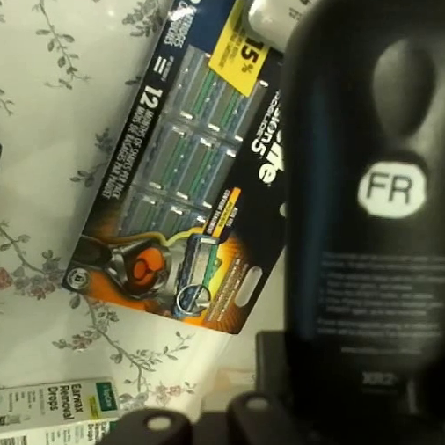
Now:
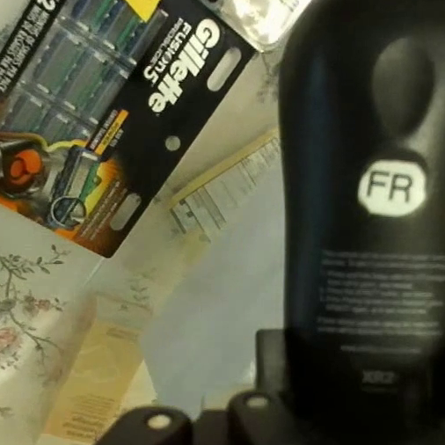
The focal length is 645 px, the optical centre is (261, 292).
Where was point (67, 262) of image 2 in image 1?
[193, 345]
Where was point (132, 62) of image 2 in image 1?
[238, 139]
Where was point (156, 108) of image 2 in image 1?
[267, 179]
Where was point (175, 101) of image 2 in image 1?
[285, 168]
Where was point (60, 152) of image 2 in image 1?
[179, 244]
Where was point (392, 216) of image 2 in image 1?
moved
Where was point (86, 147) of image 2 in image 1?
[203, 232]
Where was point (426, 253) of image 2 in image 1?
moved
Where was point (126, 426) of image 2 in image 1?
on the gripper
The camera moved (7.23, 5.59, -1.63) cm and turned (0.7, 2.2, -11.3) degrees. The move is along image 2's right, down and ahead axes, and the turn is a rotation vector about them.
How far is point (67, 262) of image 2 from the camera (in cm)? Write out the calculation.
Match in image 1: (193, 345)
Lens distortion: small
Without the rotation = (193, 345) rotated by (-0.7, -2.2, 11.3) degrees = (158, 336)
Parallax in x = 158 - 67 = 91 px
Pixels from centre = 158 - 261 = -103 px
Depth = (focal length * move right - pixels from centre * move ahead) / parallax = (645 * 7.23 - (-103) * (-1.63)) / 91 = (4663.35 - 167.89) / 91 = 4495.46 / 91 = 49.4 cm
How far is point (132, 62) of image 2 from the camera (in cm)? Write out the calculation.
Match in image 1: (238, 139)
Lens distortion: small
Without the rotation = (238, 139) rotated by (-0.7, -2.2, 11.3) degrees = (243, 143)
Parallax in x = 243 - 132 = 111 px
Pixels from centre = 243 - 261 = -18 px
Depth = (focal length * move right - pixels from centre * move ahead) / parallax = (645 * 7.23 - (-18) * (-1.63)) / 111 = (4663.35 - 29.34) / 111 = 4634.01 / 111 = 41.7 cm
